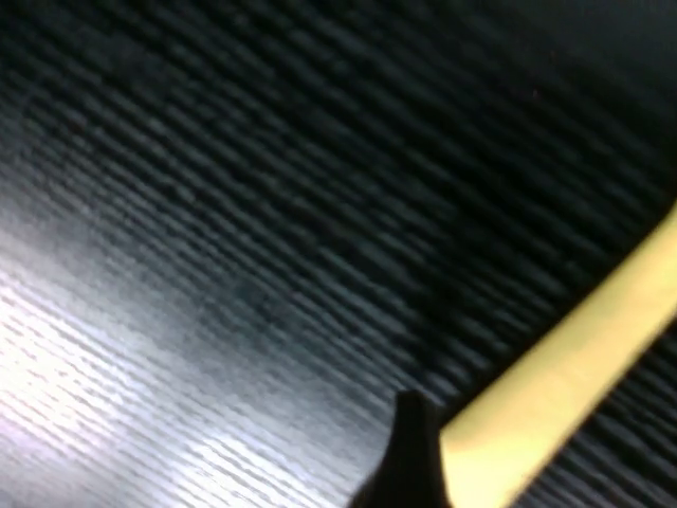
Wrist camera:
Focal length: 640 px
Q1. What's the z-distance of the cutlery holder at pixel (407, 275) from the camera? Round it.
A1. This image doesn't seem to have a cutlery holder in it.

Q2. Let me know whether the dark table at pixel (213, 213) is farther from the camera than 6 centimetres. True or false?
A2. True.

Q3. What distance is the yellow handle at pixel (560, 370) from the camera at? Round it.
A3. 13 centimetres.

